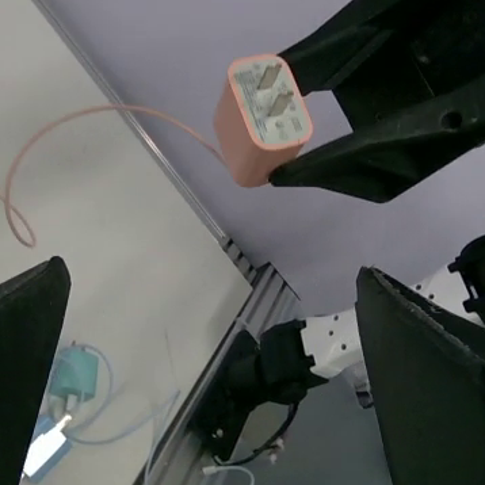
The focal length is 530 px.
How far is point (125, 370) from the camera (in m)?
0.61
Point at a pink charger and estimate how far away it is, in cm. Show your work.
Location: (264, 126)
Edges: (235, 61), (278, 165)
Size in pixels = √((278 − 235)² + (165 − 61)²) = 113 px
Actual size ≈ 4.6 cm
Distance from the camera = focal length × actual size ÷ size in pixels = 530 × 4.6 ÷ 113 = 21.6 cm
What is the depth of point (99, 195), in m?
0.73
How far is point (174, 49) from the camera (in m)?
0.87
